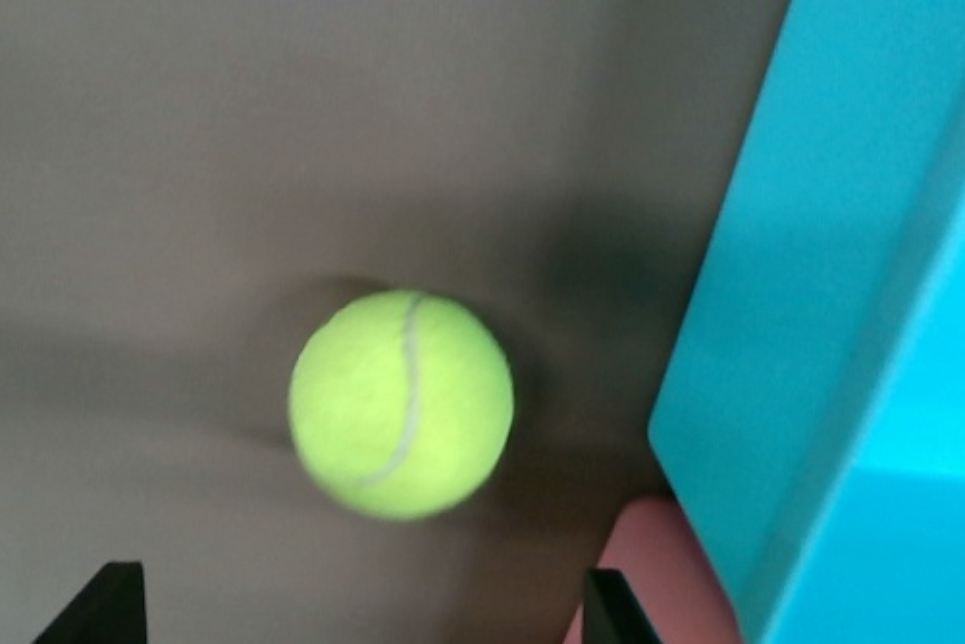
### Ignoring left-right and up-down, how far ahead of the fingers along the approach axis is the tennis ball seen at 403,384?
2.6 cm in the pointing direction.

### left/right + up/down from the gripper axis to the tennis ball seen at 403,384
The gripper should go 0.7 cm right and 3.9 cm up.

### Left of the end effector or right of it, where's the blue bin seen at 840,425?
Going by the photo, right.

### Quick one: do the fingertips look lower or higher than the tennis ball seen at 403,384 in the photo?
In the photo, the fingertips appear lower than the tennis ball seen at 403,384.

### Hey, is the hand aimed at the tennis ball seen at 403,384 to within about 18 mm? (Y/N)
N

